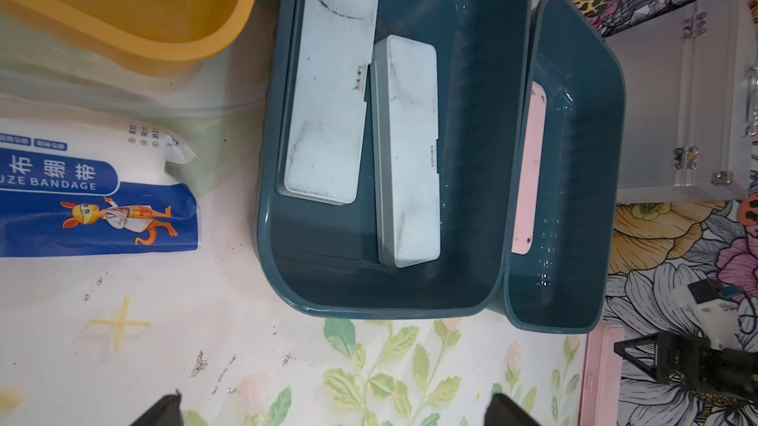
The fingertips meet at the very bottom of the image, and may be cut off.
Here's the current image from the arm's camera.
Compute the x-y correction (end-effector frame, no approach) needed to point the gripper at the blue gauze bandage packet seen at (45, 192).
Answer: left 15 cm; up 3 cm
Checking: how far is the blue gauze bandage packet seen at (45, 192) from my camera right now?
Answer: ~16 cm
